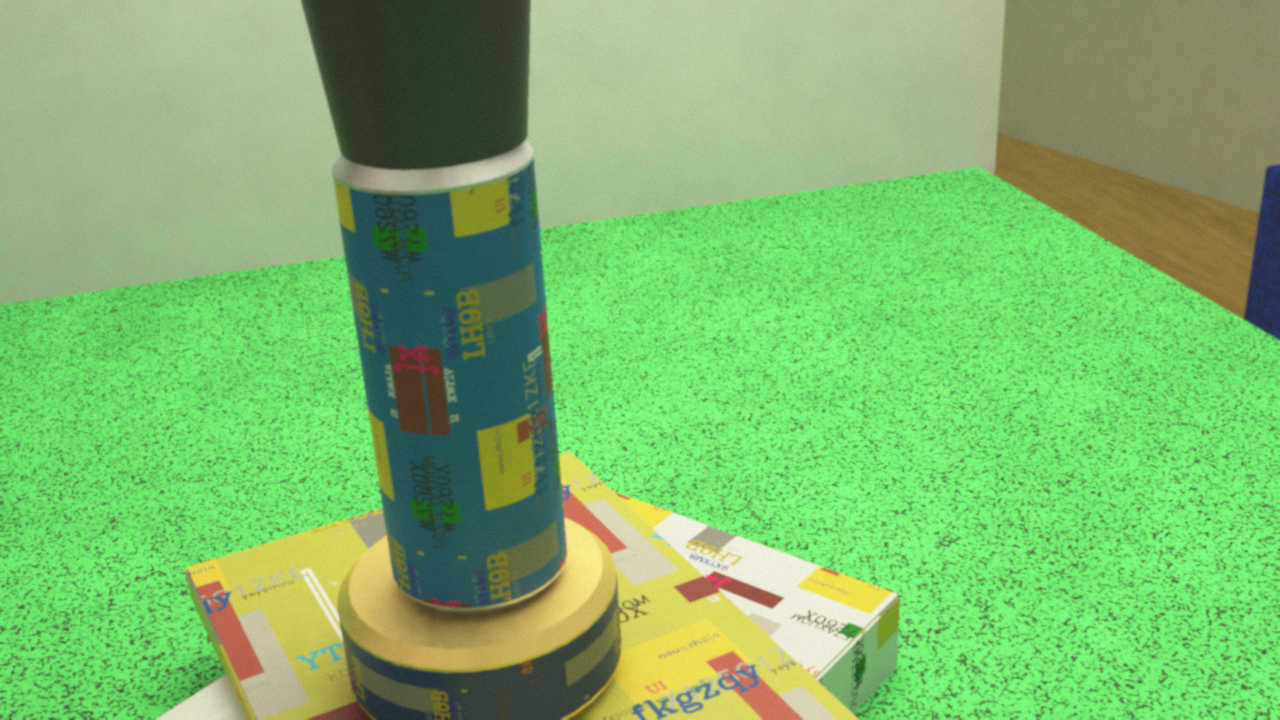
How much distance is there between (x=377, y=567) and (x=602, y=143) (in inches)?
20.93

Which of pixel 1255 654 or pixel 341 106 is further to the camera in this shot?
pixel 1255 654

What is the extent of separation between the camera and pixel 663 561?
1.596 ft

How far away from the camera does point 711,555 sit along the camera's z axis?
20.09 inches

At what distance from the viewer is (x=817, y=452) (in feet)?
2.091

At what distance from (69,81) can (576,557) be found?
54.3 centimetres

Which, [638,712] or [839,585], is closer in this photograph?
[638,712]

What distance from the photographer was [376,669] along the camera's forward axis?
1.307ft

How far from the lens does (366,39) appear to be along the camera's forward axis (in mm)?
331

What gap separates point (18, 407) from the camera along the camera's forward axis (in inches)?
28.40

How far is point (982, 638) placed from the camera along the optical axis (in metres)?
0.508

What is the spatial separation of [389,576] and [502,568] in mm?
48

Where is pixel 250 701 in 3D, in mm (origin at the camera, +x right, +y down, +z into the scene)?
(-120, 105, 428)

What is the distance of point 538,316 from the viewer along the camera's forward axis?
37.8 centimetres

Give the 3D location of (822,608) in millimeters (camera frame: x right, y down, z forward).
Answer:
(63, 85, 477)

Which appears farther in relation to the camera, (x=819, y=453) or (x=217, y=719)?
(x=819, y=453)

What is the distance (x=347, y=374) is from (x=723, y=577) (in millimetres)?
311

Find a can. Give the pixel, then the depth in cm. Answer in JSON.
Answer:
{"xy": [457, 376], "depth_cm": 36.7}
